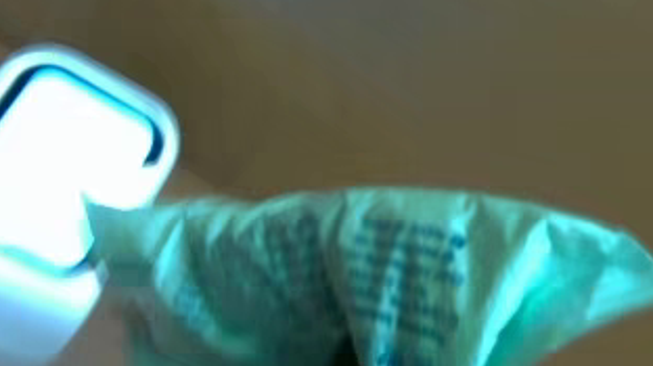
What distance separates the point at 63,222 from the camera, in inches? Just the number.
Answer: 12.6
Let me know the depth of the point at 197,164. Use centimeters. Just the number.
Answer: 46.0
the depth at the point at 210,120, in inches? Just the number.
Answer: 17.4
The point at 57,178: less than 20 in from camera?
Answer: Yes.
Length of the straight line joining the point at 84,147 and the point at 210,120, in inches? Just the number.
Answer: 4.7
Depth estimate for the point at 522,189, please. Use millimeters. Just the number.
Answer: 402
